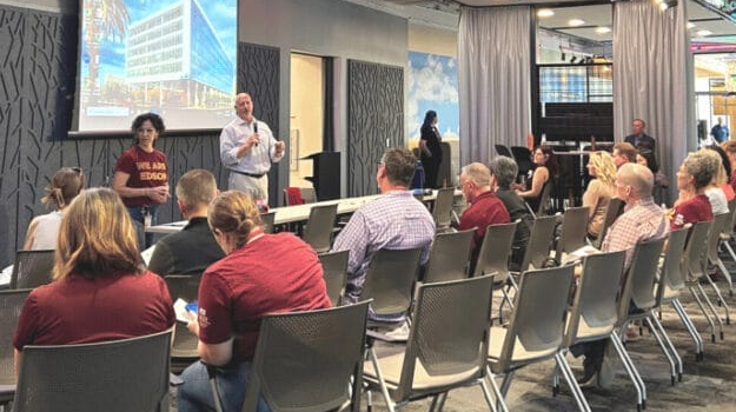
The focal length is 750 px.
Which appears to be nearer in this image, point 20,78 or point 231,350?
point 231,350

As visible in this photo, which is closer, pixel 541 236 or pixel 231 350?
pixel 231 350

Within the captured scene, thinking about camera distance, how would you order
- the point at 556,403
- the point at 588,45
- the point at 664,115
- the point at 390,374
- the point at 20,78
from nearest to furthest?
1. the point at 390,374
2. the point at 556,403
3. the point at 20,78
4. the point at 664,115
5. the point at 588,45

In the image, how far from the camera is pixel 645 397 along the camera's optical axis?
4.11m

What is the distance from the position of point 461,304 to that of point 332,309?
2.25 feet

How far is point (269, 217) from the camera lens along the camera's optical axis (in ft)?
18.5

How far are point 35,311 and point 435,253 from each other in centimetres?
260

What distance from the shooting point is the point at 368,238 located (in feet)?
13.3

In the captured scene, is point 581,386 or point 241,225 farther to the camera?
point 581,386

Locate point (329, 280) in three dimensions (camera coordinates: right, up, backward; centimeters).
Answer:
(-19, -37, -375)

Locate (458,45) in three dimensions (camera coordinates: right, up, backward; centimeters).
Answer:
(165, 293, -1353)

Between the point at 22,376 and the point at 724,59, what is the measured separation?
22.4 metres

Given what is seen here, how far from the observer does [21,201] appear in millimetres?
7300

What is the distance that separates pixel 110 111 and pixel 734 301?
21.0 ft

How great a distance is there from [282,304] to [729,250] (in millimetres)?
6326

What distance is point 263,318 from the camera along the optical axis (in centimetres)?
241

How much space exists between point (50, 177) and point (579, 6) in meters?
9.56

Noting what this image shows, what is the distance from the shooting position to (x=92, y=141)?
26.0ft

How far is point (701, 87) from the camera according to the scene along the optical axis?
21.3m

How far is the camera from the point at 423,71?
1610 centimetres

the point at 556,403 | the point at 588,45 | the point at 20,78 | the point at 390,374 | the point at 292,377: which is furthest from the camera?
the point at 588,45

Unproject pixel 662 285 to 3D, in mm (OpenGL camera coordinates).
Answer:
(1706, -457, -4404)

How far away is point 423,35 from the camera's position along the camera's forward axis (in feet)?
52.9
